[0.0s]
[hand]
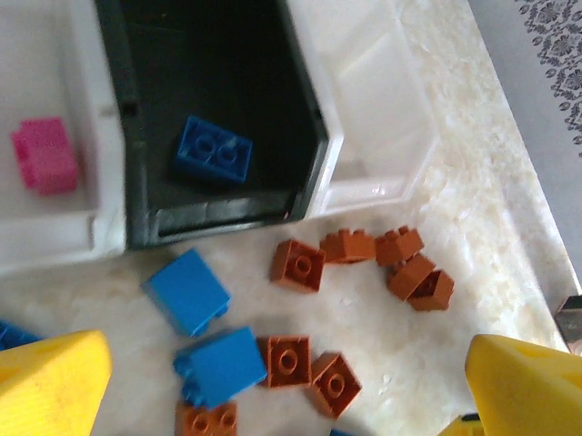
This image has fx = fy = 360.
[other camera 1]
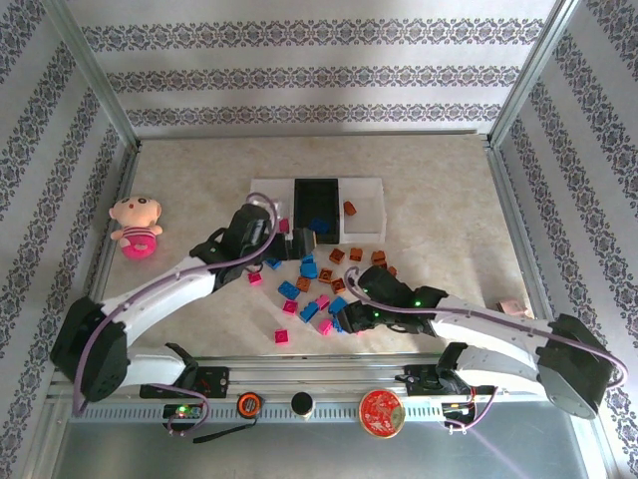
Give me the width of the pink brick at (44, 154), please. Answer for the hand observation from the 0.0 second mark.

roughly 2.8 cm

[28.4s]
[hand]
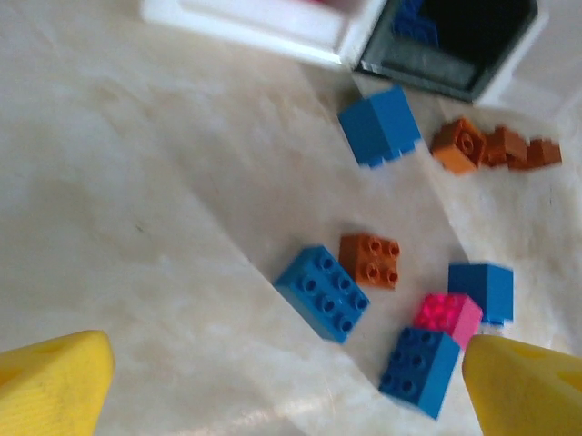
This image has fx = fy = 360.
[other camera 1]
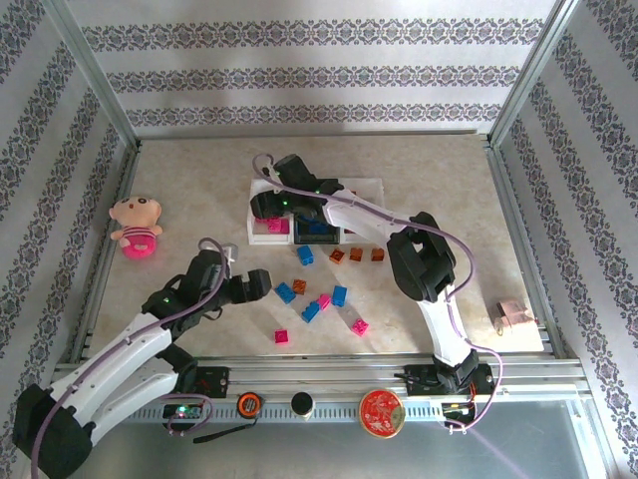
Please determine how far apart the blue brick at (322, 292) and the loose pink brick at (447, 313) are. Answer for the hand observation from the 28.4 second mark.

roughly 9.9 cm

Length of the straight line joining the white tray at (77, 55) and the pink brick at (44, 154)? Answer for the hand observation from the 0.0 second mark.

roughly 5.3 cm

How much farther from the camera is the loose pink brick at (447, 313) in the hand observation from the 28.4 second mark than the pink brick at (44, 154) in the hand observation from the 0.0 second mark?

5.5 cm

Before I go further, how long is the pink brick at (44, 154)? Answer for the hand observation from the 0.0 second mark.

roughly 4.1 cm

